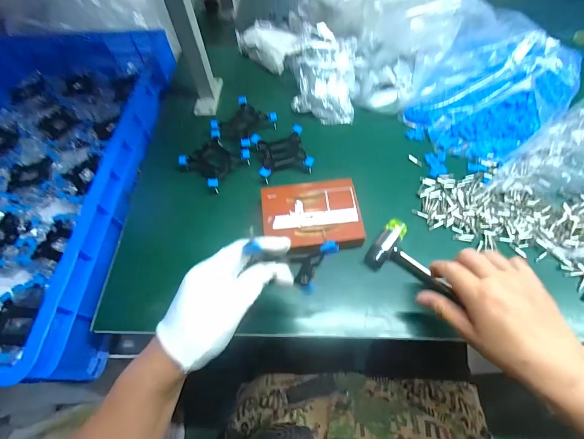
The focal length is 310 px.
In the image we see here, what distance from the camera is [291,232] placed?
434 mm

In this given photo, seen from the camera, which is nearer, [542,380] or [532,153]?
[542,380]

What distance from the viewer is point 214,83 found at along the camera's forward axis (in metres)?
0.62

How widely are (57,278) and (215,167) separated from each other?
257 mm

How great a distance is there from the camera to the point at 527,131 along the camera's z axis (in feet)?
1.69

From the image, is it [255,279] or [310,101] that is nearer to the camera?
[255,279]

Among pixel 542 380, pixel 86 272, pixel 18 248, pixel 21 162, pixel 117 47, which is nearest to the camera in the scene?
pixel 542 380

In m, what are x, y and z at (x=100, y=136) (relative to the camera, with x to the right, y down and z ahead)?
(-0.368, -0.159, 0.599)

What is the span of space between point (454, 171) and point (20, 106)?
847mm

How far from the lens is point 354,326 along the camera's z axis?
15.87 inches

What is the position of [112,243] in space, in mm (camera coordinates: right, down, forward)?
(-272, 36, 473)

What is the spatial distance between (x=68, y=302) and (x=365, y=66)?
0.61m

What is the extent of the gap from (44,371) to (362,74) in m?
0.65

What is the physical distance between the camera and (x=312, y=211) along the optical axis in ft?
1.47

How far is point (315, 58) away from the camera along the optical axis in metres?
0.57

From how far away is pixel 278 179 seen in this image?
514 millimetres

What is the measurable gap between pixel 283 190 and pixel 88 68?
1.908ft

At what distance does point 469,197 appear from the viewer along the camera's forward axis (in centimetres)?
47.3

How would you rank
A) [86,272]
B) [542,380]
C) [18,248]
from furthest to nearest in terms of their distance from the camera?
[18,248] > [86,272] > [542,380]

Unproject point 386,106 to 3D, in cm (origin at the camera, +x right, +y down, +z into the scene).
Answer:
(17.3, -20.7, 57.0)

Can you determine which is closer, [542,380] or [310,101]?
[542,380]

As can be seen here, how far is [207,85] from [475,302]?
1.795 ft

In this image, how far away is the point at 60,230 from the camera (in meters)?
0.50
